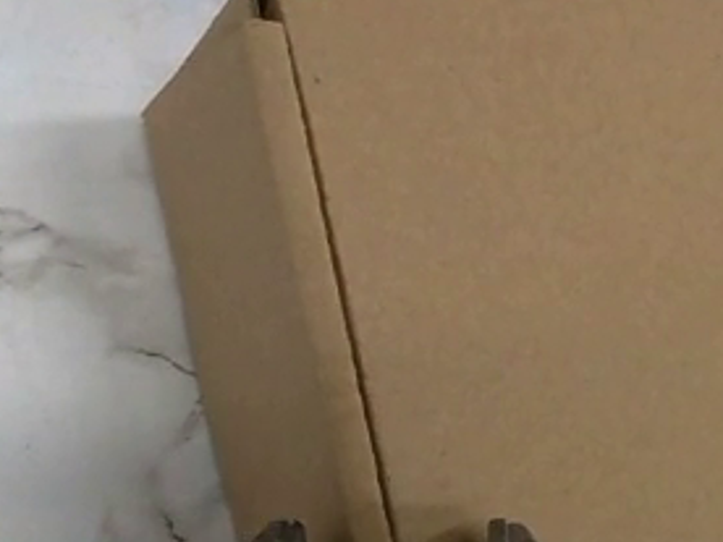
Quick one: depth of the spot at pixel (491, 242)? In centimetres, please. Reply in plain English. The spot at pixel (491, 242) lies at roughly 15 centimetres from the camera.
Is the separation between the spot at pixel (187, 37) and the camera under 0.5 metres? yes
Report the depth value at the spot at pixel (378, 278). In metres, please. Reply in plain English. The spot at pixel (378, 278) is at a depth of 0.15 metres.
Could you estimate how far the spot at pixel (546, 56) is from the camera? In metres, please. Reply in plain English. The spot at pixel (546, 56) sits 0.16 metres from the camera.
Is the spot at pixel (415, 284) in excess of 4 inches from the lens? yes
